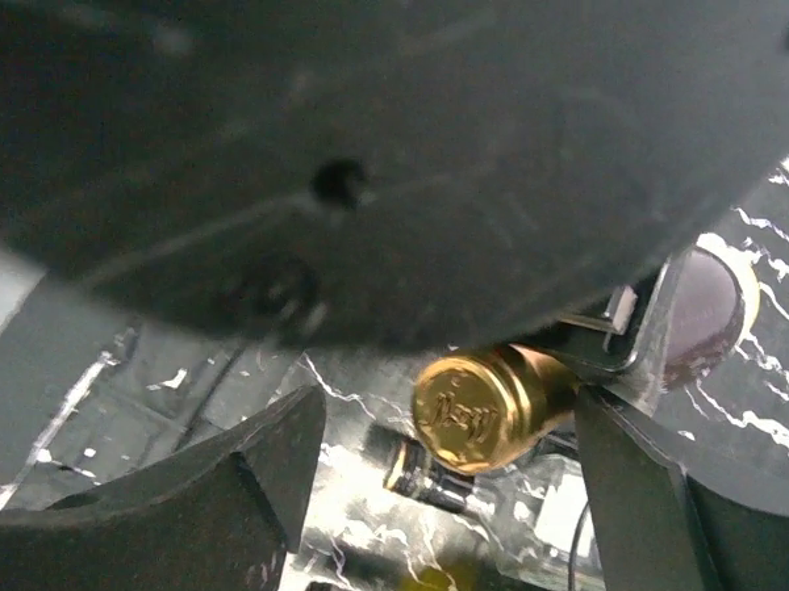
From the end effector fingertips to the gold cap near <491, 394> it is 26 millimetres.
